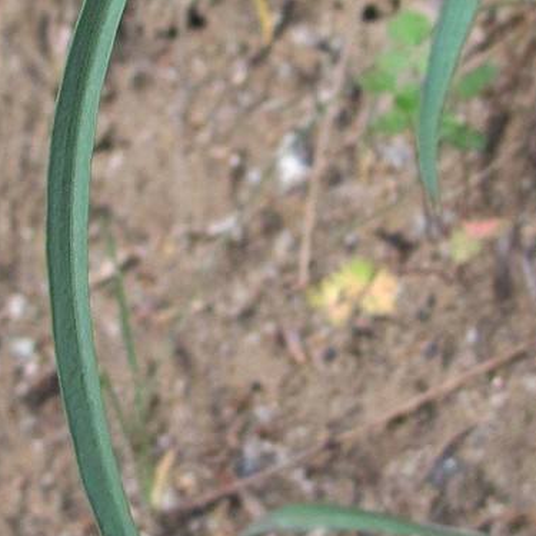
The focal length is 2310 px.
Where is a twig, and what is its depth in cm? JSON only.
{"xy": [318, 175], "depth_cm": 48.9}
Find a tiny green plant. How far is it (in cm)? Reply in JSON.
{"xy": [412, 83], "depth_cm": 47.3}
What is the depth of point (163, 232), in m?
0.498
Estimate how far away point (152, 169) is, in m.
0.506
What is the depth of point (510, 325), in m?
0.457
